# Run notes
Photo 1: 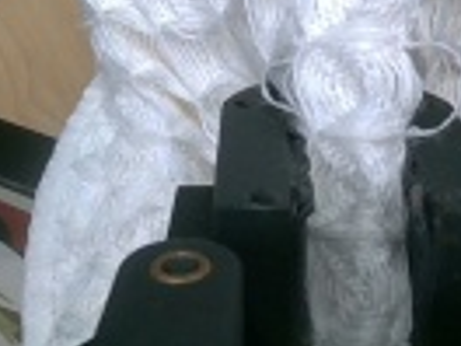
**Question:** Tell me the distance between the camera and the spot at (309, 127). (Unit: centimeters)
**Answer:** Approx. 9.1 cm.

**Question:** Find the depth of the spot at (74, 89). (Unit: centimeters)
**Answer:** Approx. 48.6 cm.

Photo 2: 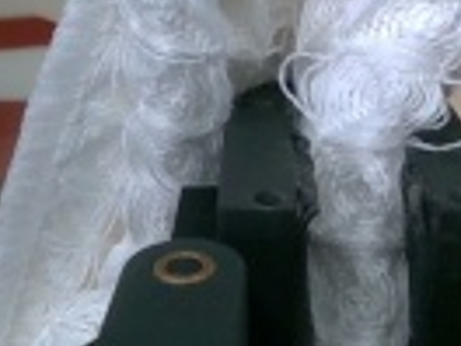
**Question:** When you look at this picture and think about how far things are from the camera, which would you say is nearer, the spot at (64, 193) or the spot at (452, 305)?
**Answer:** The spot at (452, 305).

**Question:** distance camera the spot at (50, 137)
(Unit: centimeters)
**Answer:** Approx. 11.0 cm.

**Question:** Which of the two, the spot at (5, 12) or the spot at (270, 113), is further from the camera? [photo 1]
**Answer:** The spot at (5, 12).

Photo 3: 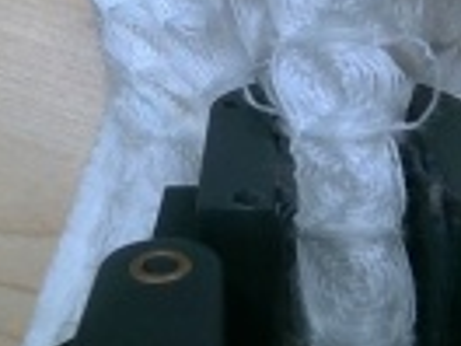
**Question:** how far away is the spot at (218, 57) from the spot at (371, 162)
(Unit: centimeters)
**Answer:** Approx. 2.8 cm.

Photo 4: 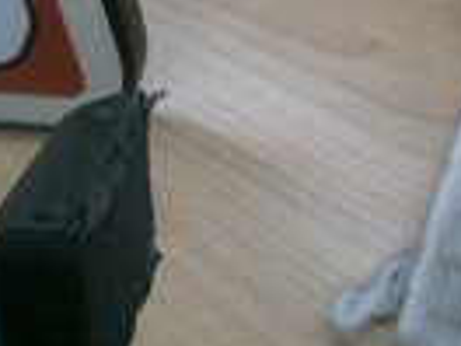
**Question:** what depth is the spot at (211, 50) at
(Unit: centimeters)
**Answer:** Approx. 20.2 cm.

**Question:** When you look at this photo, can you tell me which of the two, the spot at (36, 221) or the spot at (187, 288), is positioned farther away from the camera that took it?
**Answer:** The spot at (187, 288).

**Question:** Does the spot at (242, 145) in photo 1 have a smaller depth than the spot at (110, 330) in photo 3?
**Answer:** No.

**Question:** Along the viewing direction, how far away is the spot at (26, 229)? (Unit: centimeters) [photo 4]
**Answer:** Approx. 7.0 cm.

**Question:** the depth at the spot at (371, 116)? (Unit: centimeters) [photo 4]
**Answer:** Approx. 18.7 cm.

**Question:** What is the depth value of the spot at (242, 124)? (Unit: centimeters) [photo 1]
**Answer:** Approx. 9.3 cm.

